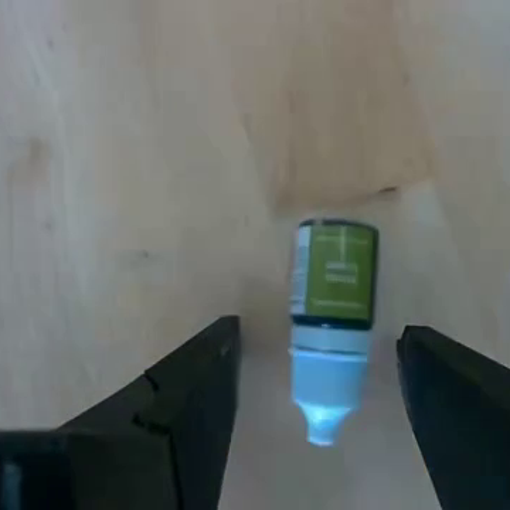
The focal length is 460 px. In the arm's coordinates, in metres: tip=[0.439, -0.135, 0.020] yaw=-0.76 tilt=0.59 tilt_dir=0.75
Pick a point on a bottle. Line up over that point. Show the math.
Bottle: at (335, 326)
Going straight down, the gripper lands at: (322, 339)
Offset right in the image ≈ 0.001 m
Offset up in the image ≈ 0.003 m
Image right, in the arm's axes = (cos(yaw), sin(yaw)) = (cos(-0.76), sin(-0.76)) = (0.725, -0.689)
Image up, in the arm's axes = (-sin(yaw), cos(yaw)) = (0.689, 0.725)
Move = offset right × image right + offset up × image up = 0.001 × (0.725, -0.689) + 0.003 × (0.689, 0.725) = (0.003, 0.001) m
New position = tip + move = (0.439, -0.135) + (0.003, 0.001) = (0.442, -0.134) m
Distance to move = √(0.003² + 0.001²) = 0.003 m
Lined up before moving (within 0.02 m)? 0.003 < 0.02, so yes
